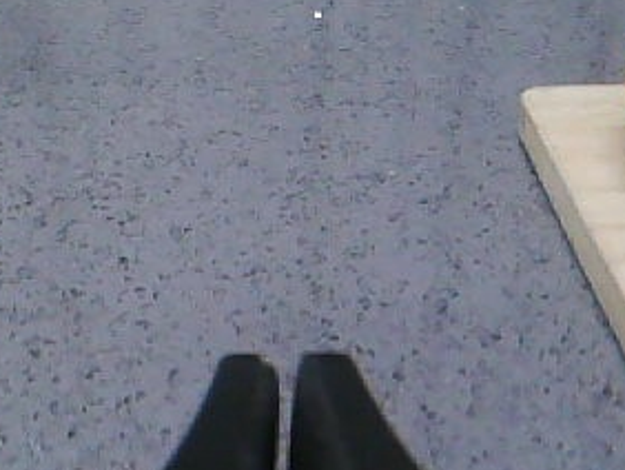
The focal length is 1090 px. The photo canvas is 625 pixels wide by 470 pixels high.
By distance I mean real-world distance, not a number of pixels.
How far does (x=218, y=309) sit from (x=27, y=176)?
0.362 ft

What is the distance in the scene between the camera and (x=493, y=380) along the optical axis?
11.85 inches

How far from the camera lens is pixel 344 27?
1.686 ft

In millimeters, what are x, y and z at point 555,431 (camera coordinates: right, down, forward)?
(61, 49, 285)

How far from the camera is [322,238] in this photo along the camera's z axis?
14.15 inches

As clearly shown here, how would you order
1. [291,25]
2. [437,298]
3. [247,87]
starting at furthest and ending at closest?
[291,25], [247,87], [437,298]

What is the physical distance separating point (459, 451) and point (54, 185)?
184mm

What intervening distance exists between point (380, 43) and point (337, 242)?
0.169 metres

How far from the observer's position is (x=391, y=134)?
422 mm

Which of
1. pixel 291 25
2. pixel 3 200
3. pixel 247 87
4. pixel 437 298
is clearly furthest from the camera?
pixel 291 25

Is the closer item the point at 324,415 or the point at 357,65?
the point at 324,415

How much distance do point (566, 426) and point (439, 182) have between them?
0.125 m

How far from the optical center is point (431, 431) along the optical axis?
284 millimetres

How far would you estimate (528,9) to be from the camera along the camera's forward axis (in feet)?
1.744

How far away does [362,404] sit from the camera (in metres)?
0.101

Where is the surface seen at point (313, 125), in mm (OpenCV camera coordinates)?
(0, -43, 428)

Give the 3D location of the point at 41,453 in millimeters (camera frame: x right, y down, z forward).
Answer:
(-67, 54, 278)

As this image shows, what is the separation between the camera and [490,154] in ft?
1.340

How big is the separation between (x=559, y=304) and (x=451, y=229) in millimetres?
50

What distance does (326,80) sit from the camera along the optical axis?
1.521 ft

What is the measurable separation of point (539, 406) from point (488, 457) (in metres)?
0.024

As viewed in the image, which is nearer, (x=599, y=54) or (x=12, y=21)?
(x=599, y=54)

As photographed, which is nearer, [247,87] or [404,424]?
[404,424]
